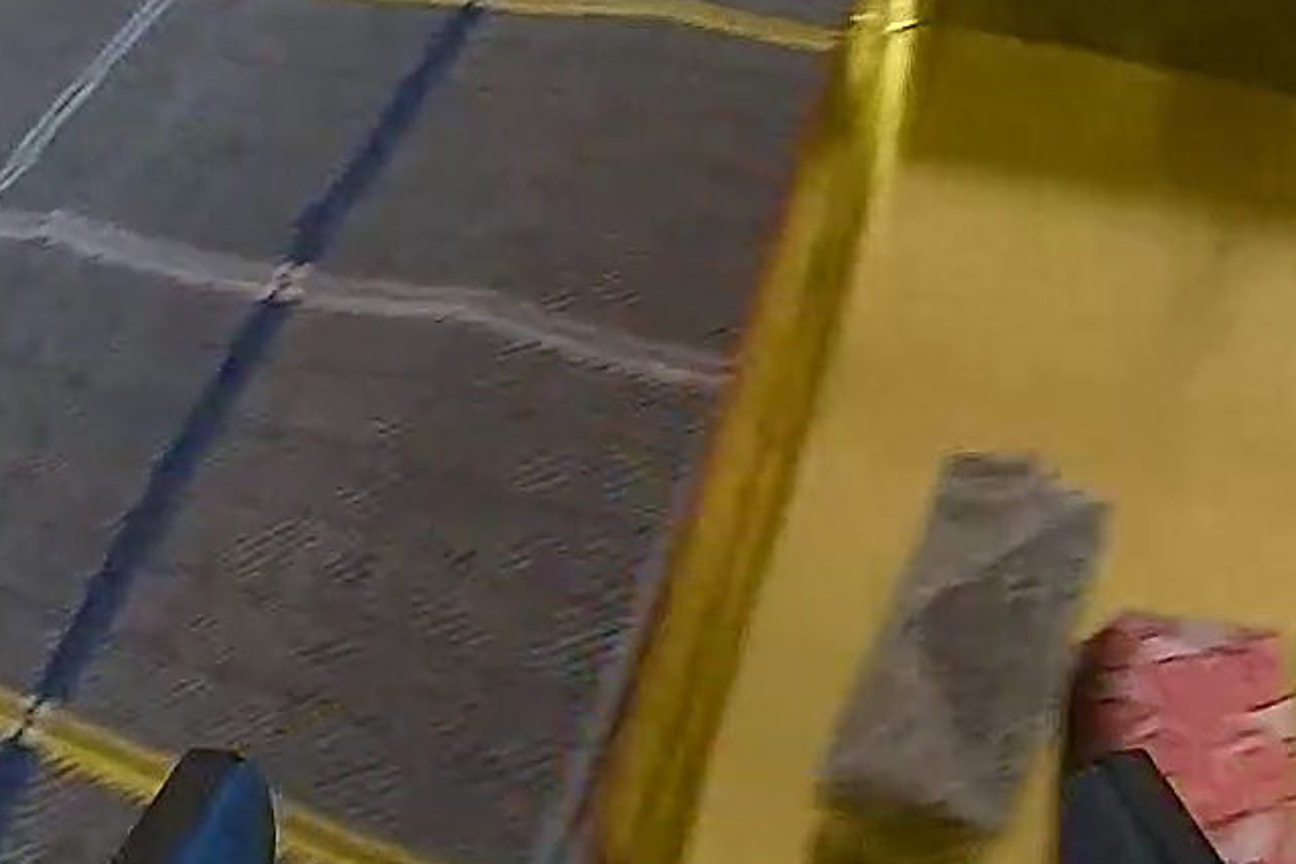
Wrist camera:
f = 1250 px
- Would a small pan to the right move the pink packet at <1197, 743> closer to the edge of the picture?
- No
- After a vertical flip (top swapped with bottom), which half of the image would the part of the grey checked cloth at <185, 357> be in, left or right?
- Left
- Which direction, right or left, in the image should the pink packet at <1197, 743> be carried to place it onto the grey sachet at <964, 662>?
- Left
